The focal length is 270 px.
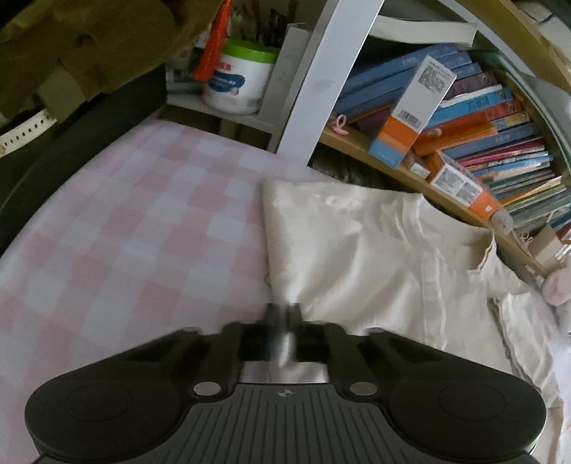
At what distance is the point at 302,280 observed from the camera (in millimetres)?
194

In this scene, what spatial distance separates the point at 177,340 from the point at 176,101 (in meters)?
0.35

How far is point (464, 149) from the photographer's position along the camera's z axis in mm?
330

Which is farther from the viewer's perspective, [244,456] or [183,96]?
[183,96]

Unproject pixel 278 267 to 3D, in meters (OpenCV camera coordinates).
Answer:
(-0.006, 0.015, 0.195)

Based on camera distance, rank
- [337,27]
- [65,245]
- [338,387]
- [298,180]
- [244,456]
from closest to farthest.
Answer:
[244,456] → [338,387] → [65,245] → [337,27] → [298,180]

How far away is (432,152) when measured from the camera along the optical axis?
1.072ft

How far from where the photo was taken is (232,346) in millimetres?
82

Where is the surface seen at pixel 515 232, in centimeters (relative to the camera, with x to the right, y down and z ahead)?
(47.4, -2.8, 40.1)

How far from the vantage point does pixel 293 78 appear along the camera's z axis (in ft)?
0.93

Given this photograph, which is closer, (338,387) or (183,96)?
(338,387)

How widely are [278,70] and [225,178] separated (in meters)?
0.17

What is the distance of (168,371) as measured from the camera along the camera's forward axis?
0.06m

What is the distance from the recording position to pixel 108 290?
13.8 centimetres

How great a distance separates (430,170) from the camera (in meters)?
0.32

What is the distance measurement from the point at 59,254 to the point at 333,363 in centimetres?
18.4

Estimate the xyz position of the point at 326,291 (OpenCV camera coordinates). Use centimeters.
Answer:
(3.0, 3.3, 19.5)

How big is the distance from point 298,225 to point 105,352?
0.575 feet

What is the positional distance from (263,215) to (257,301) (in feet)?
0.27

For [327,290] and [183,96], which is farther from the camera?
[183,96]

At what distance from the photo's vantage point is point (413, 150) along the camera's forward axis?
34.4cm

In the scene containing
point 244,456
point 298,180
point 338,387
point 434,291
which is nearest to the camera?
point 244,456

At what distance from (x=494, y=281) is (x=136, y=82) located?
53.7cm
